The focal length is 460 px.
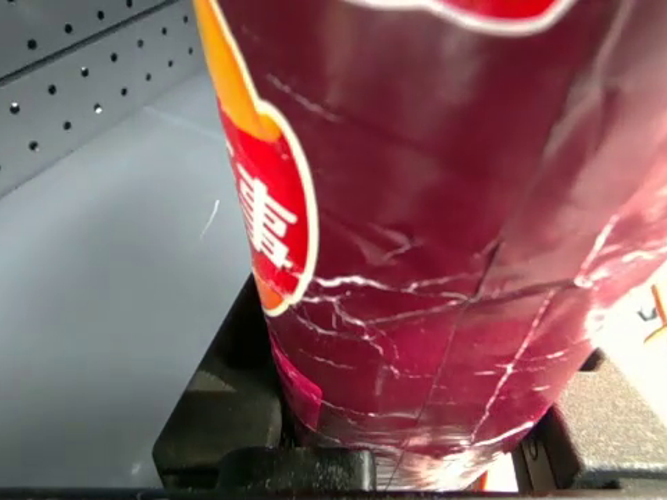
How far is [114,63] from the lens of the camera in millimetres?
300

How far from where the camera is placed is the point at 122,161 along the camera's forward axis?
0.29m

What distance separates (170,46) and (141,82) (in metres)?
0.04

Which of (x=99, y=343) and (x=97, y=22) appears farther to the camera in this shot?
(x=97, y=22)

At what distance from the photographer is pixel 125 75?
310mm

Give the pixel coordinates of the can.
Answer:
(466, 236)

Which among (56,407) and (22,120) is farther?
(22,120)

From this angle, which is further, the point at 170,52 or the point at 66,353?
the point at 170,52

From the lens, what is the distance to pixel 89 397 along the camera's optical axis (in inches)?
7.42

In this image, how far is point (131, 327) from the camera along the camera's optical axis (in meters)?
0.21

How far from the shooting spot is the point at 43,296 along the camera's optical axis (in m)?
0.22

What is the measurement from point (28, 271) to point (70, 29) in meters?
0.14

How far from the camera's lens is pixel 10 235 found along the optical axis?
0.24m

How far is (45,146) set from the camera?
0.906 feet

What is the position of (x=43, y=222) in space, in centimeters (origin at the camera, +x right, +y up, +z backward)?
(-15.4, 1.4, -24.8)

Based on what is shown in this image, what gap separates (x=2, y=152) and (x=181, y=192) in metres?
0.10

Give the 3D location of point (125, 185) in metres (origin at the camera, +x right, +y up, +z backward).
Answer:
(-0.122, 0.038, -0.273)

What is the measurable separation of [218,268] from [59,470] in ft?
0.35
